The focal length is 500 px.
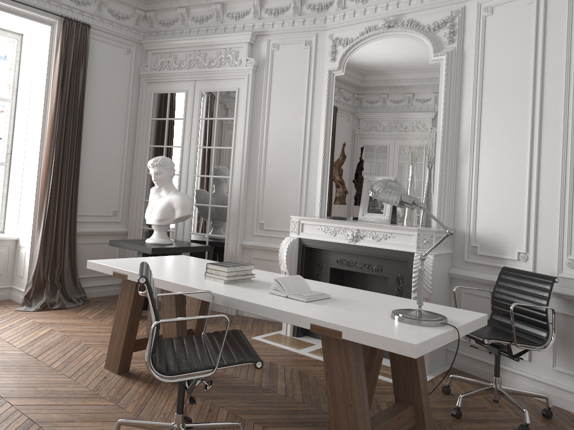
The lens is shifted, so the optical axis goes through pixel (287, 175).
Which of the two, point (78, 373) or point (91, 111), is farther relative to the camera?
point (91, 111)

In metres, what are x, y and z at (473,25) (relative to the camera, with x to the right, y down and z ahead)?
(1.60, -1.28, 4.25)

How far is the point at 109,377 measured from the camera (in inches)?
134

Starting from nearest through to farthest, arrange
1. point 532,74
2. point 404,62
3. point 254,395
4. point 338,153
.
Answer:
1. point 254,395
2. point 532,74
3. point 404,62
4. point 338,153

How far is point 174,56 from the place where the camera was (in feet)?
19.6

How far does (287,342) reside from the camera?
4490mm

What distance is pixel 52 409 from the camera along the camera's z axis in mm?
2858

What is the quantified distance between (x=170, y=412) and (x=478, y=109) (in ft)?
10.6

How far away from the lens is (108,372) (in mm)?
3488

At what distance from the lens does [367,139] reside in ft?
15.8

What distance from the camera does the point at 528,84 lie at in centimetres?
380

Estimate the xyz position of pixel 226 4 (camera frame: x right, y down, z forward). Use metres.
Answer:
(-0.71, -1.99, 5.77)

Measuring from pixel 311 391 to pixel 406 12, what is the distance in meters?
3.42

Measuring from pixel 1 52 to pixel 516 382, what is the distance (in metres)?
8.58

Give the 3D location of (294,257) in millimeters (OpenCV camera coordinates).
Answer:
(67, 787, 4723)

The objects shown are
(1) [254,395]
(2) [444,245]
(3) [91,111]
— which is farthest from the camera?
(3) [91,111]

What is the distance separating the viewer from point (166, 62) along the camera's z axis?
237 inches

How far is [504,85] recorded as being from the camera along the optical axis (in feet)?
13.0

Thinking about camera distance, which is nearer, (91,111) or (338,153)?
(338,153)

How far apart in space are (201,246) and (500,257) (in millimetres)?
2910

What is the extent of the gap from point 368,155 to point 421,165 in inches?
22.0

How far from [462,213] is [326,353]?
7.51 ft

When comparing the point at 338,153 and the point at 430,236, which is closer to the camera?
the point at 430,236
